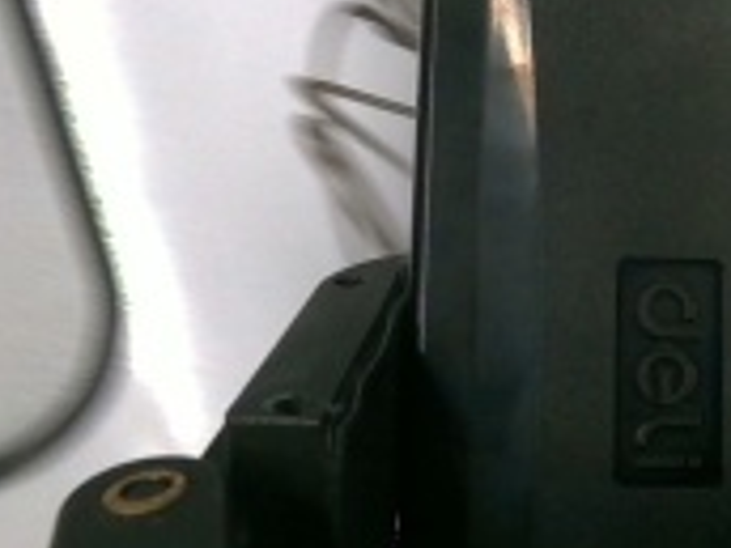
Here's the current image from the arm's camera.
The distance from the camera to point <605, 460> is 74 mm.
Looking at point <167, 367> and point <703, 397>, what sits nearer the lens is point <703, 397>.
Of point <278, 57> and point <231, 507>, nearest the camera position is point <231, 507>.
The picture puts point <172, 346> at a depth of 120 mm.
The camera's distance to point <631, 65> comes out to 76 mm.
